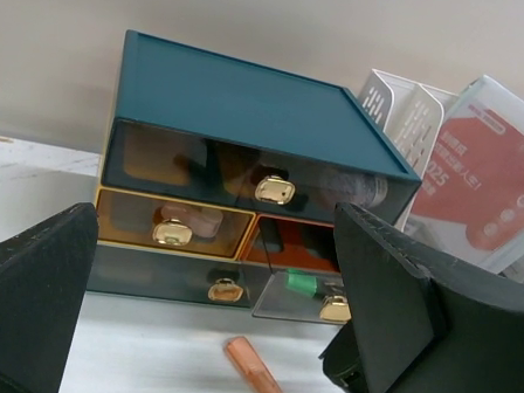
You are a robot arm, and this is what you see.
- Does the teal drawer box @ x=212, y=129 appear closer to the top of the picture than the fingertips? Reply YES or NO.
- YES.
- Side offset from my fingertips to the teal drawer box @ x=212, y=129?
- Maybe 1.0 centimetres left.
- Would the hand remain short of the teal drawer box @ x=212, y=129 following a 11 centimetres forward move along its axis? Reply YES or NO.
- YES
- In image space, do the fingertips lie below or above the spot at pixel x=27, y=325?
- In the picture, the fingertips are above the spot at pixel x=27, y=325.
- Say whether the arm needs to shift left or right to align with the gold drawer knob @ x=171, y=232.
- Hmm, left.
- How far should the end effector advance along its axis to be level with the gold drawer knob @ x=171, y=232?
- The gold drawer knob @ x=171, y=232 is 15.5 centimetres ahead.
